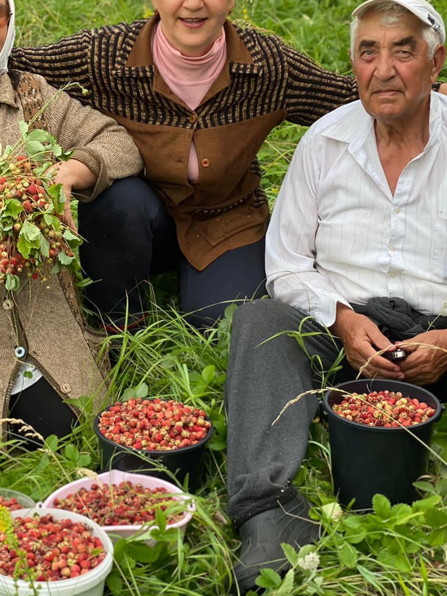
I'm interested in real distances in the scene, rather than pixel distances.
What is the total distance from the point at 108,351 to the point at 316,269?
29.9 inches

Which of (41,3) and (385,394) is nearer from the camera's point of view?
(385,394)

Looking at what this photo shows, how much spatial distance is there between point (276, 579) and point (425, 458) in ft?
1.87

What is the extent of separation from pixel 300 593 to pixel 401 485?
43 cm

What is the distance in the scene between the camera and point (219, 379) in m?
3.25

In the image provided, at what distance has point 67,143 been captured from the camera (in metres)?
3.24

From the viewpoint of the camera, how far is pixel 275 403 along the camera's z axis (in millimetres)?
2815

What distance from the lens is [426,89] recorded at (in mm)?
3005

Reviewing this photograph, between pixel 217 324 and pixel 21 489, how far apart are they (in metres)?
0.96

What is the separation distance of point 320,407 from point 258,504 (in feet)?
1.82

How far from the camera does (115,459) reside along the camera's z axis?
2767mm

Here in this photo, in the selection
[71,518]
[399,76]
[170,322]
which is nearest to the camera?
[71,518]

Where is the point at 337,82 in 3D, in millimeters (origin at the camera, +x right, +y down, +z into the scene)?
(405, -768, 3531)

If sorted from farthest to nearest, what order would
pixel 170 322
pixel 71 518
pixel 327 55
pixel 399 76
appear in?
1. pixel 327 55
2. pixel 170 322
3. pixel 399 76
4. pixel 71 518

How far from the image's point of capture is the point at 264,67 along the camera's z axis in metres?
3.43

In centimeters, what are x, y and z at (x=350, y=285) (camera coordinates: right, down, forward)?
(40, -4, 315)

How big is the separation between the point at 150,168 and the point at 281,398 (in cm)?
108

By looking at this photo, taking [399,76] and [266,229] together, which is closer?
[399,76]

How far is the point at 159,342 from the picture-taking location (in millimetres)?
3363

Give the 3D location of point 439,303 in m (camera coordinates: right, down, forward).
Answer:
(0.66, 0.02, 3.08)

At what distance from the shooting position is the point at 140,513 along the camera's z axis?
253 cm

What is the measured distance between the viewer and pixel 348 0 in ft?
17.4
